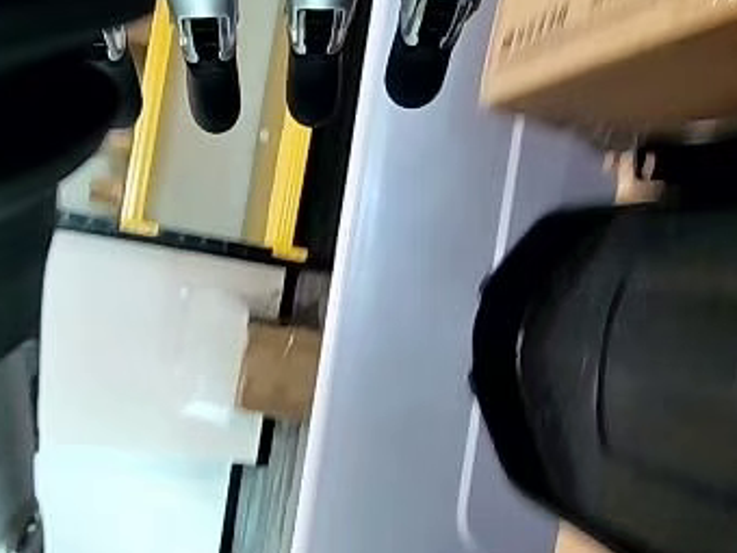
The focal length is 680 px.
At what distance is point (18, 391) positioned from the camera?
0.244 ft

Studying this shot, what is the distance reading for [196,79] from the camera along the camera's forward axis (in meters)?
0.166

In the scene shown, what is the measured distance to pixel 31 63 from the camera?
0.055 meters

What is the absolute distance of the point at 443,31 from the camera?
14.9 centimetres
